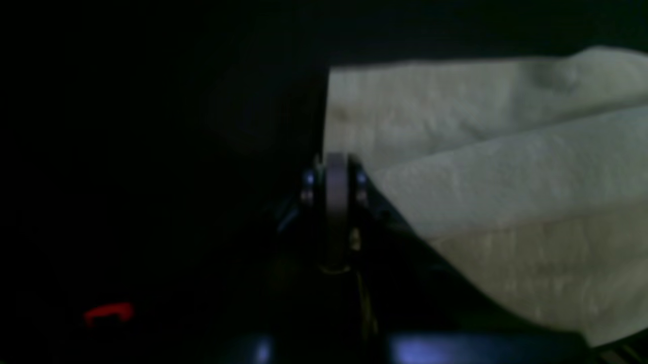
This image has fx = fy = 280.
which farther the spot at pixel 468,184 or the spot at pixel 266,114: spot at pixel 266,114
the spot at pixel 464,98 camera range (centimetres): 15.9
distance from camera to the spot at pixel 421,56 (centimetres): 15.8
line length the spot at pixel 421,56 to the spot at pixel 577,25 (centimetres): 8.5
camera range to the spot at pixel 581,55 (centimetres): 14.8
